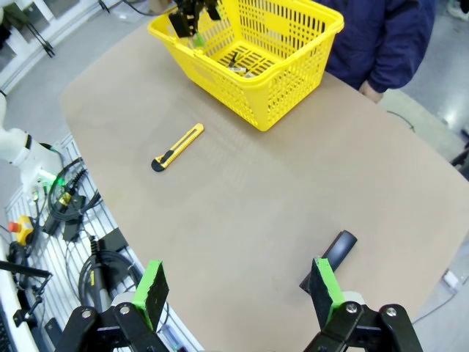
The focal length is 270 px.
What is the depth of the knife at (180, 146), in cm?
58.9
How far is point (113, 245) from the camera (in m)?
0.662
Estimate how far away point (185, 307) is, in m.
0.439
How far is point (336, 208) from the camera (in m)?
0.458
